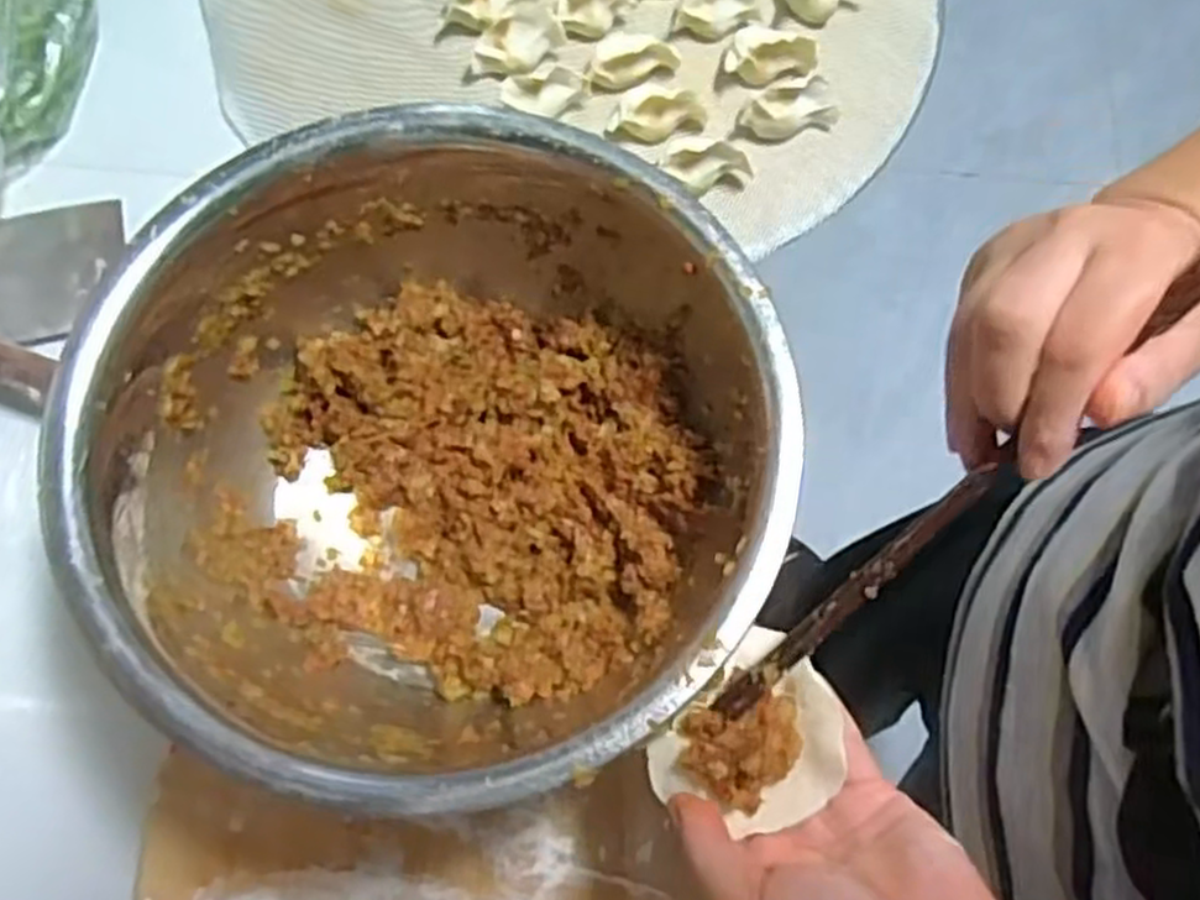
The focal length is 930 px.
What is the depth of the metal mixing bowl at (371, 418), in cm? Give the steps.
Edges: (36, 461), (803, 461)
Physical size: about 35.1 cm
Apparent size = 803 - 36 = 767 px
Distance from the camera = focal length * physical size / apparent size = 930 * 35.1 / 767 = 42.6 cm
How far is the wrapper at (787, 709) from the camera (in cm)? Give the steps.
Edges: (777, 638), (648, 781)
Physical size: about 7.1 cm
Apparent size = sqrt((777 - 648)^2 + (781 - 638)^2) = 193 px
Distance from the camera = focal length * physical size / apparent size = 930 * 7.1 / 193 = 34.2 cm
